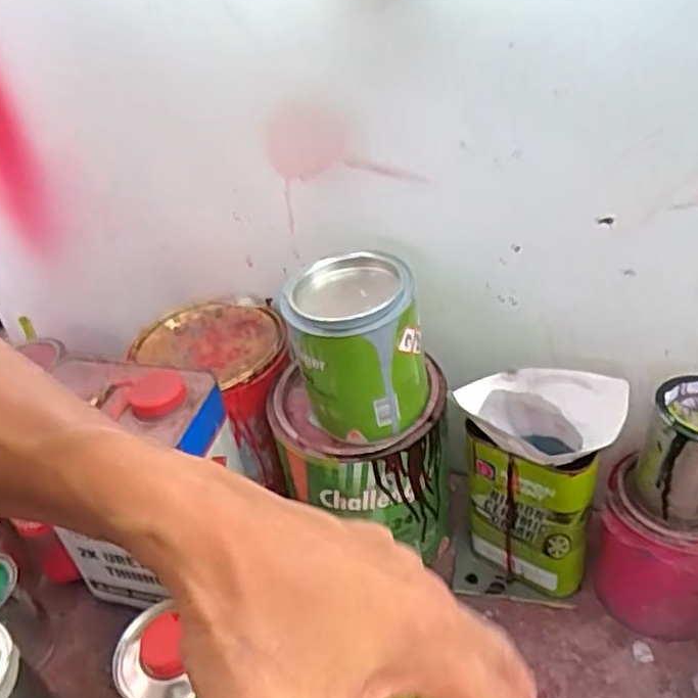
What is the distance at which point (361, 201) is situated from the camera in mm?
652

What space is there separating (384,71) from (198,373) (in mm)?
315

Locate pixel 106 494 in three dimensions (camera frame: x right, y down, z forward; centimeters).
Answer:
(-8.4, 5.0, 24.2)

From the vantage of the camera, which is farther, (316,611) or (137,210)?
(137,210)

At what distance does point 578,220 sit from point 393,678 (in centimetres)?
42.7

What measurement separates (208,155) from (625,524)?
0.511 metres

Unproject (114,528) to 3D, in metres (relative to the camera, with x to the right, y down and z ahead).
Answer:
(-0.081, 0.063, 0.243)

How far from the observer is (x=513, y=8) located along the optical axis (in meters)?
0.462

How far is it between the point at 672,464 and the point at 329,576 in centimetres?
38.7

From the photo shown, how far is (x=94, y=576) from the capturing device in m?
0.688

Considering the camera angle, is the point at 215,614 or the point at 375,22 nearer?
the point at 215,614

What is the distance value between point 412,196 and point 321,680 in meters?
0.471

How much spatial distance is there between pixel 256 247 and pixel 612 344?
0.381 m

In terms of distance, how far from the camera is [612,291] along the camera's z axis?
23.00 inches

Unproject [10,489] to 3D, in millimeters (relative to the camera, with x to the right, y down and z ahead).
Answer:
(-125, 52, 259)

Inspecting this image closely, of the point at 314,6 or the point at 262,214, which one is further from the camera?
the point at 262,214

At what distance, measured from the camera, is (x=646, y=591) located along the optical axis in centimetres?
59.3

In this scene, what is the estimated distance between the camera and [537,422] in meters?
0.630

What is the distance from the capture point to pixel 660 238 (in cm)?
53.8

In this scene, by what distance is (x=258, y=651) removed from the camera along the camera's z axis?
0.719 ft

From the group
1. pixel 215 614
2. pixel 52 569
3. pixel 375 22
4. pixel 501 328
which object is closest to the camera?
pixel 215 614

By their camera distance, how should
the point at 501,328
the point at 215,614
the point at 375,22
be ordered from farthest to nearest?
the point at 501,328, the point at 375,22, the point at 215,614

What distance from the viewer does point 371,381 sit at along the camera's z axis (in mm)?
562
